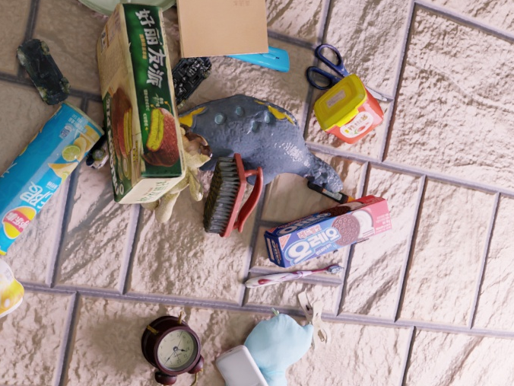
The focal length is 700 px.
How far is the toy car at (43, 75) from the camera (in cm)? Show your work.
Edges: (26, 41), (61, 102)
Physical size across the line of sight ~ 9.5 cm
Size in pixels = sqrt((61 - 26)**2 + (102 - 41)**2) = 70 px
Distance = focal length * physical size / size in pixels = 700 * 9.5 / 70 = 95.0 cm
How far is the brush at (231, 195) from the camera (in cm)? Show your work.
Edges: (238, 153), (214, 233)
Physical size across the line of sight ~ 12.4 cm
Size in pixels = sqrt((238 - 214)**2 + (233 - 153)**2) = 84 px
Distance = focal length * physical size / size in pixels = 700 * 12.4 / 84 = 103.3 cm
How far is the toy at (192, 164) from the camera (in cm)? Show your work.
Edges: (203, 137), (162, 223)
Physical size across the line of sight ~ 13.4 cm
Size in pixels = sqrt((203 - 162)**2 + (223 - 137)**2) = 95 px
Distance = focal length * physical size / size in pixels = 700 * 13.4 / 95 = 98.7 cm
